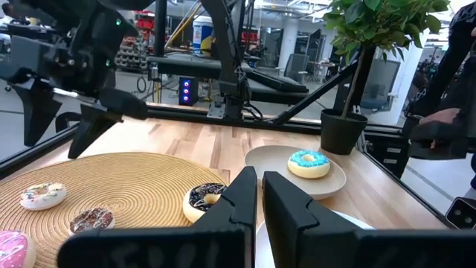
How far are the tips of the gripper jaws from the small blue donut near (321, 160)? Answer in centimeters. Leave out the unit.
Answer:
42.3
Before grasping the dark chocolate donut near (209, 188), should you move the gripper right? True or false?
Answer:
false
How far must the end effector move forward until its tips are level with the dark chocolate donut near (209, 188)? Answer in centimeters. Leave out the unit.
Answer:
22.3
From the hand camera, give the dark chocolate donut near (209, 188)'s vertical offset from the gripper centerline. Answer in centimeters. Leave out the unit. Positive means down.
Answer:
+14.6
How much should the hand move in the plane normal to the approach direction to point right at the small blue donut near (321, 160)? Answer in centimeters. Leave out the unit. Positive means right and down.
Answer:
+15.8, +16.3
